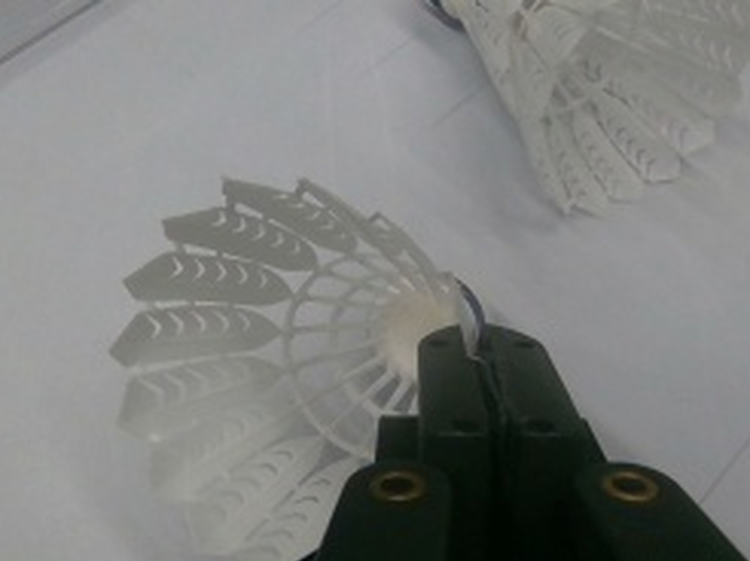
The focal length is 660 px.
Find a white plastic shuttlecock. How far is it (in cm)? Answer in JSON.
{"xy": [269, 358], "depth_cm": 15.0}
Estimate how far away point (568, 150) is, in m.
0.185
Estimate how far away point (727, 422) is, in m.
0.155
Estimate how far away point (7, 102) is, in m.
0.204
